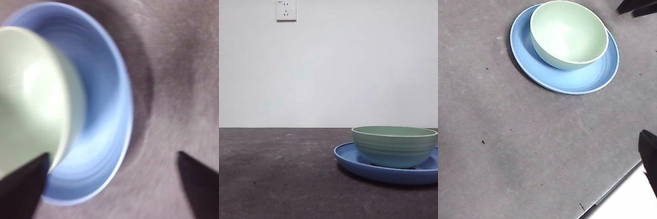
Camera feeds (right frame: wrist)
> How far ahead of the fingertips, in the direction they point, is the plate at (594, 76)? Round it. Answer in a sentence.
Ignoring sideways offset, the plate at (594, 76) is ahead of the fingertips along the gripper's pointing direction by 34 cm.
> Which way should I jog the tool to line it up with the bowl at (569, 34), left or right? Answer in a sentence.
To center on the bowl at (569, 34), the arm must translate right.
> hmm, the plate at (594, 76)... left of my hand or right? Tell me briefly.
Measured against the claw, the plate at (594, 76) lies right.
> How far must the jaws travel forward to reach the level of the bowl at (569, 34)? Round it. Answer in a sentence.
The along-axis distance from the fingertips to the bowl at (569, 34) works out to 41 cm.
